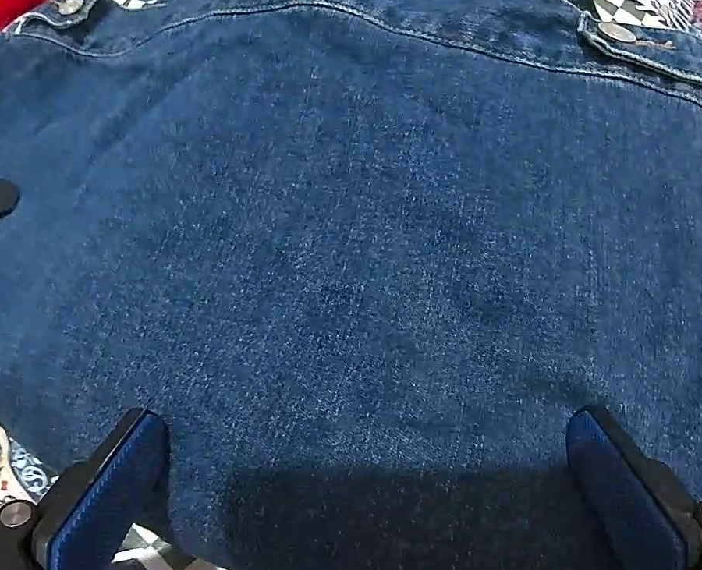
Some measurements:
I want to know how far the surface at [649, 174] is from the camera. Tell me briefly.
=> It's about 131 mm away.
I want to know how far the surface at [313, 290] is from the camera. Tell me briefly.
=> It's about 132 mm away.
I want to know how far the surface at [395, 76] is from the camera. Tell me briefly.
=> It's about 157 mm away.
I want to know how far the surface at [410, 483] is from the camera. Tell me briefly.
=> It's about 106 mm away.
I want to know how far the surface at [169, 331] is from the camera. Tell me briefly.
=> It's about 130 mm away.
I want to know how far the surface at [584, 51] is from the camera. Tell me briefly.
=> It's about 149 mm away.
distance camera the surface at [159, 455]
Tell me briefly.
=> The depth is 108 mm.
